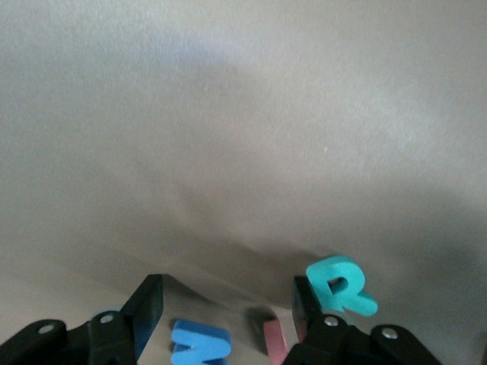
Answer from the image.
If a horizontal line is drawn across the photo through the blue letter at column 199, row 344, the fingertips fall above it.
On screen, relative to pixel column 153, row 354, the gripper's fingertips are higher.
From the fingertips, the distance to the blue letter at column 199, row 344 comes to 27 mm.
